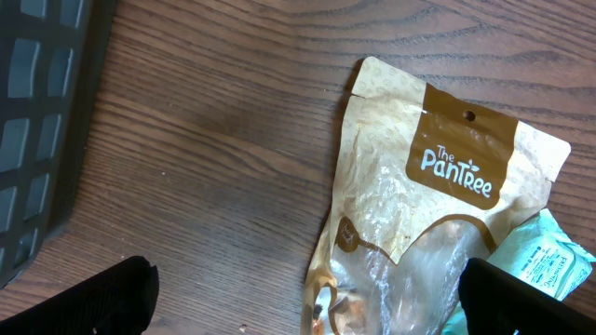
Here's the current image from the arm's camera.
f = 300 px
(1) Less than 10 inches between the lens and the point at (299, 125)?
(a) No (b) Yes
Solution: b
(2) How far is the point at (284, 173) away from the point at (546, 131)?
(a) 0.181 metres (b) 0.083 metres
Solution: a
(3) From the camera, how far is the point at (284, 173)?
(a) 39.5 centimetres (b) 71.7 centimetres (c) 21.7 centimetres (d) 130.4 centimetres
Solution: c
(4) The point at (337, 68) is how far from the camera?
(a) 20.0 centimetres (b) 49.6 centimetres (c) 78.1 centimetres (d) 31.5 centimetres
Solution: a
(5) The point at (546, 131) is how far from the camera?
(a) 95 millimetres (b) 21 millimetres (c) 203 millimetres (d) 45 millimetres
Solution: c
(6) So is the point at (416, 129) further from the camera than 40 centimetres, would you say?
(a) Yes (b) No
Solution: b
